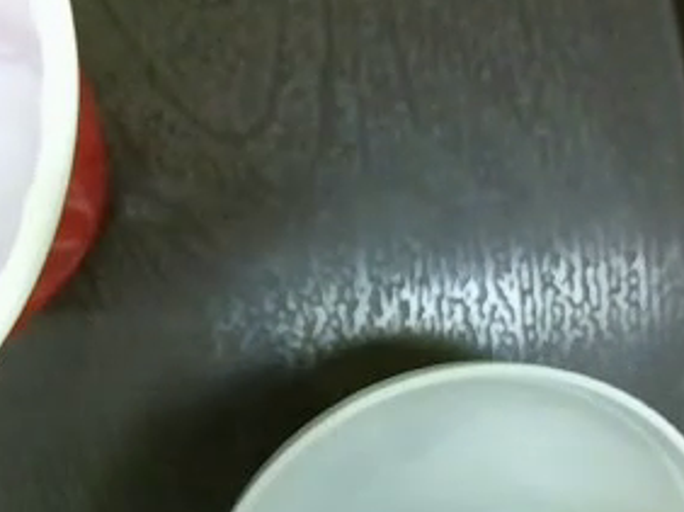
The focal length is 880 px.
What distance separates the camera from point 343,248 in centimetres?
20.4

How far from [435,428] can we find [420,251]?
0.177 feet

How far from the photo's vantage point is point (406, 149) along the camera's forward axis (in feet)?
0.675

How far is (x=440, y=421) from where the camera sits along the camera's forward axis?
16.4cm

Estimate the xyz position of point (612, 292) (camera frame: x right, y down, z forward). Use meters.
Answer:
(0.067, 0.008, 0.212)

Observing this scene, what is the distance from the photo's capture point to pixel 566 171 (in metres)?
0.211

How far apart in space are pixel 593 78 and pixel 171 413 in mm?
131

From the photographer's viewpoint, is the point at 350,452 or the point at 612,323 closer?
the point at 350,452

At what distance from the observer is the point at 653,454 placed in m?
0.165

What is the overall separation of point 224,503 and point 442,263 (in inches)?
3.00

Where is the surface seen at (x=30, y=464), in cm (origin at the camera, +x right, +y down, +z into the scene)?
(-7.3, 4.9, 19.5)

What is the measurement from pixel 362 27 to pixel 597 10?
0.200 ft

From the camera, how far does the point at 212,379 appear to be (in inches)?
7.86

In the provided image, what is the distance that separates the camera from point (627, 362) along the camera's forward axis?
0.696ft

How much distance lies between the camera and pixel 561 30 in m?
0.211

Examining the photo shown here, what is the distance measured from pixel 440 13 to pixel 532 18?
0.077 ft

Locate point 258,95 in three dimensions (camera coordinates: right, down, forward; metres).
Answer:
(-0.018, -0.037, 0.200)

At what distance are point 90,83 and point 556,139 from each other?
0.362 ft

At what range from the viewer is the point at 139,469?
198mm
